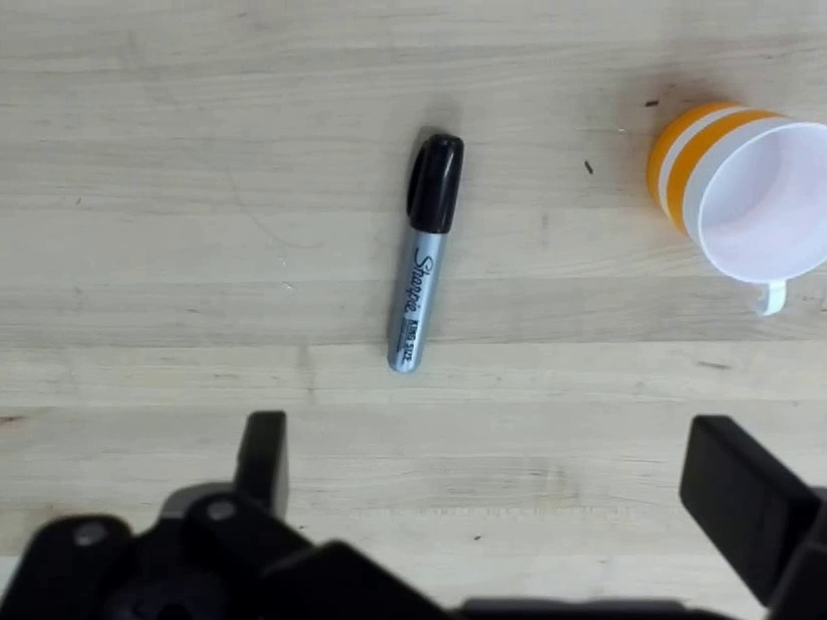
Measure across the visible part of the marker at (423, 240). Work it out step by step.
True span: about 14.0 cm
Edge pixels: (399, 371), (443, 133)
Apparent span = sqrt((443 - 399)^2 + (371 - 133)^2) = 242 px
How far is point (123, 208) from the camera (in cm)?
41.9
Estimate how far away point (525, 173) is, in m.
0.407
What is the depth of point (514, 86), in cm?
38.6
